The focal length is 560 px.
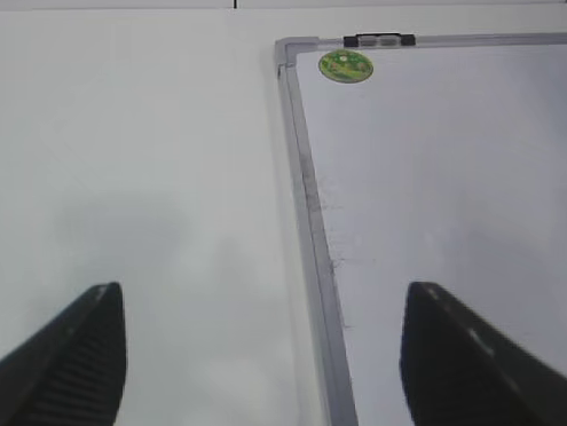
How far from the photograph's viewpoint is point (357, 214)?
439mm

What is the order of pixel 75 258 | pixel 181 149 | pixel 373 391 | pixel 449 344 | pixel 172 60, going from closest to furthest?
pixel 449 344 → pixel 373 391 → pixel 75 258 → pixel 181 149 → pixel 172 60

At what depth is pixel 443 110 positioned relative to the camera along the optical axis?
0.520m

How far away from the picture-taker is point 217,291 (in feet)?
1.305

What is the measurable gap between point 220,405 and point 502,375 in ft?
0.951

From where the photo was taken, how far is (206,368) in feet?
1.194

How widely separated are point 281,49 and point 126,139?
0.184m

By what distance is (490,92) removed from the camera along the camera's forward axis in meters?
0.540

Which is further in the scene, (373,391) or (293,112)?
(293,112)

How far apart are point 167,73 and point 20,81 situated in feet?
0.466

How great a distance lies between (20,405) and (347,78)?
50.4 cm

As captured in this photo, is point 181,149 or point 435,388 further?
point 181,149

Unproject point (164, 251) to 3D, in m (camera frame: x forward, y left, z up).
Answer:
(0.416, 0.088, -0.028)

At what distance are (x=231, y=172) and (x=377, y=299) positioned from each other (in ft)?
0.526

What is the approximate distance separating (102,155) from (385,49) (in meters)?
0.303

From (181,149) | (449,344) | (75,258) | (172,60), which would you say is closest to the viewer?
(449,344)

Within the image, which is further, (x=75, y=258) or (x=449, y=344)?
(x=75, y=258)

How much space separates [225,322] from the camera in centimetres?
38.4

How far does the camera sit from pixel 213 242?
424 mm

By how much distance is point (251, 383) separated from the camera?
0.359m

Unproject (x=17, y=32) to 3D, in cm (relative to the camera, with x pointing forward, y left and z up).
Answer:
(58.2, 28.4, 19.3)

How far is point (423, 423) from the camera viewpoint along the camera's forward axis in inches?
4.40

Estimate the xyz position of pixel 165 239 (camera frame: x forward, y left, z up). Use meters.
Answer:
(0.423, 0.089, -0.020)
